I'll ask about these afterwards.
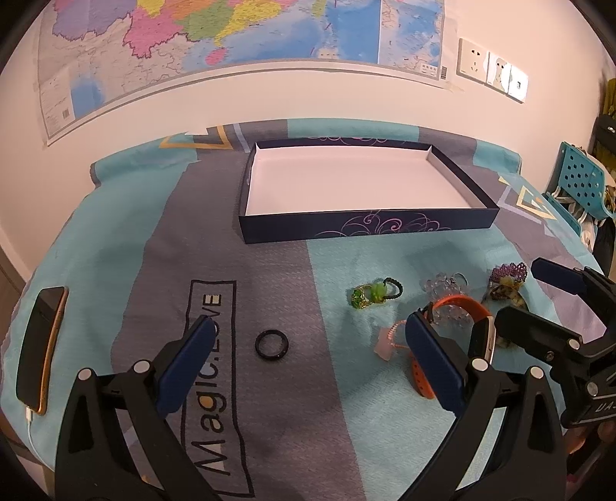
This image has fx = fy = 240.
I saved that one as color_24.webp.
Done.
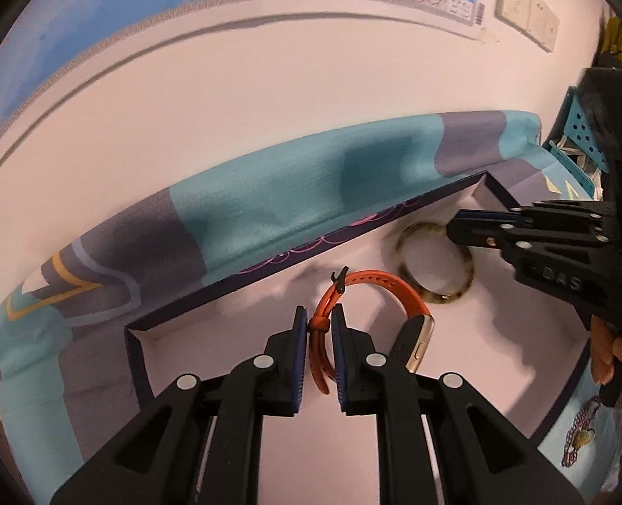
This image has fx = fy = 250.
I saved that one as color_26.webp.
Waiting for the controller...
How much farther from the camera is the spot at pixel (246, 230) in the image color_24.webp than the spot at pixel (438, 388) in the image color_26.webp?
14.2 cm.
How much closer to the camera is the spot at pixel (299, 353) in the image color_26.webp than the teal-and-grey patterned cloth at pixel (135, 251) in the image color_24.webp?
11.7 cm.
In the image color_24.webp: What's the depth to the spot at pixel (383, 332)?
Approx. 15.5 cm.
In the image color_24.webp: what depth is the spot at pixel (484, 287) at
Approx. 17.7 cm.
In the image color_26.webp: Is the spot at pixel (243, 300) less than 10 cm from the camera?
No.
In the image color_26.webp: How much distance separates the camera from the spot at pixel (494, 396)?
Approx. 11.1 cm.
